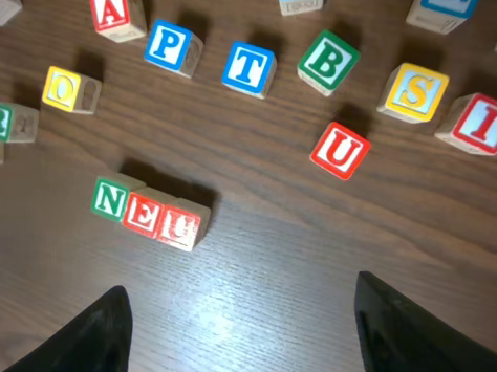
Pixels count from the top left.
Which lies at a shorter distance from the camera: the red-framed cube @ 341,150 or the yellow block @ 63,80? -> The red-framed cube.
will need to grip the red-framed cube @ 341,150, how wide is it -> 3 cm.
